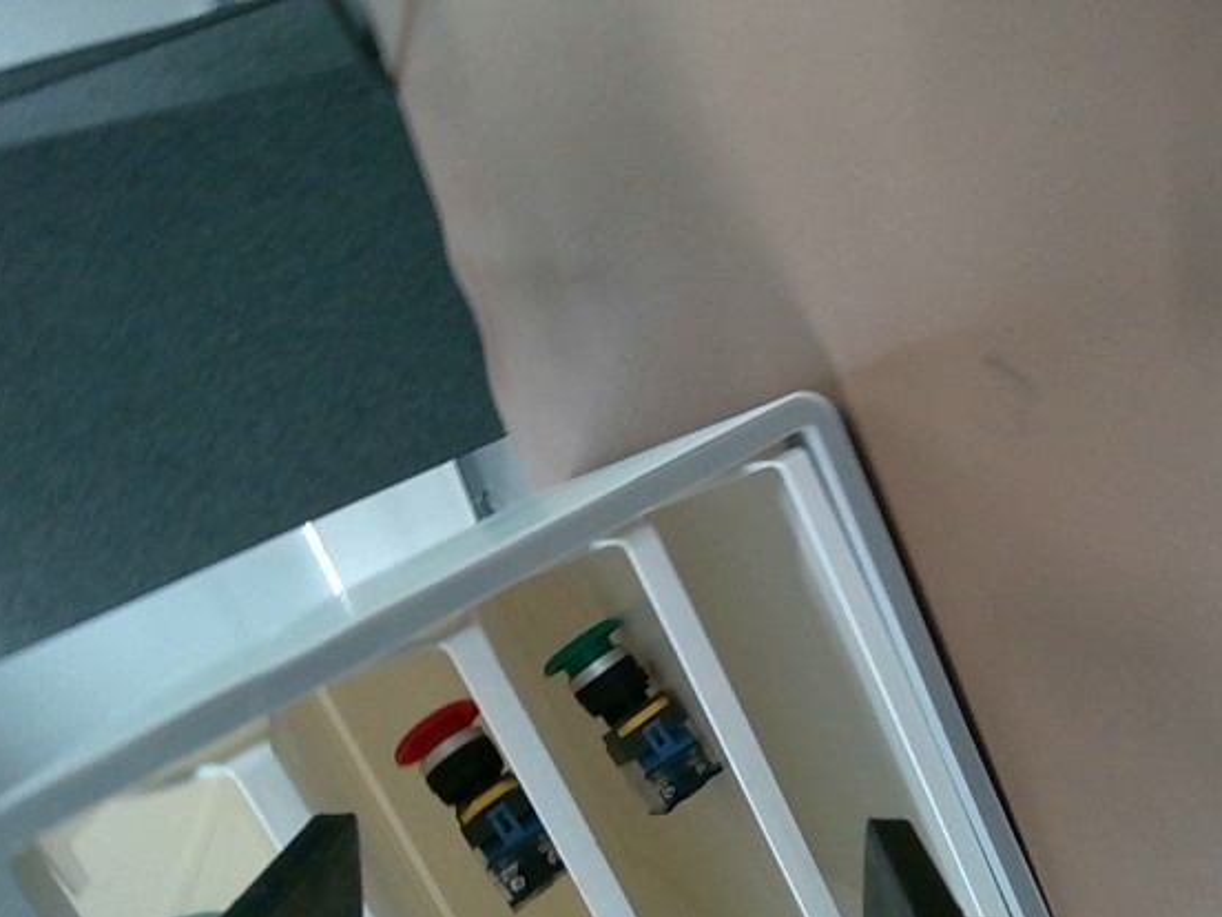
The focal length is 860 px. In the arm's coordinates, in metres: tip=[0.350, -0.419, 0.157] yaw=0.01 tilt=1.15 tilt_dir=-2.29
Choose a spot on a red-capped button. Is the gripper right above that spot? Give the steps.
Red-capped button: pixel (446, 720)
Where the gripper would land: (1139, 509)
Gap right in the picture ≈ -0.123 m
Gap up in the picture ≈ -0.115 m
Picture right, in the arm's axes = (cos(yaw), sin(yaw)) = (cos(0.01), sin(0.01)) = (1.000, 0.010)
Picture up, in the arm's axes = (-sin(yaw), cos(yaw)) = (-0.010, 1.000)
Move = gap right × picture right + gap up × picture up = -0.123 × (1.000, 0.010) + (-0.115) × (-0.010, 1.000) = (-0.122, -0.116) m
Target = tip + move = (0.350, -0.419) + (-0.122, -0.116) = (0.228, -0.535) m
Length of the move = √((-0.122)² + (-0.116)²) = 0.168 m
Lined up (within 0.02 m)? 0.168 ≥ 0.02, so no
